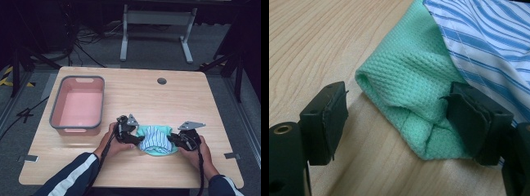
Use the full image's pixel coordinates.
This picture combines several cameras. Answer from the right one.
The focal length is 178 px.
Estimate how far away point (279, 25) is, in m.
0.135
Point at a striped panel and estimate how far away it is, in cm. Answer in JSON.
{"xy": [506, 49], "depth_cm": 11.0}
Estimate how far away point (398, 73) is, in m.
0.086
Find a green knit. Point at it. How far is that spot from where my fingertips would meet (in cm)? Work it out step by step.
Where the fingertips would meet: pixel (400, 101), depth ≈ 11.2 cm
Green knit: pixel (408, 82), depth ≈ 8.6 cm
Forward = object depth − fingertip depth = 8.6 − 11.2 = -2.6 cm
Right of the fingertips ≈ 0.1 cm
Down from the fingertips ≈ -1.0 cm
Straight-line distance = √(forward² + right² + down²) = √((-2.6)² + 0.1² + (-1.0)²) = 2.8 cm
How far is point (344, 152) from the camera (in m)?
0.098
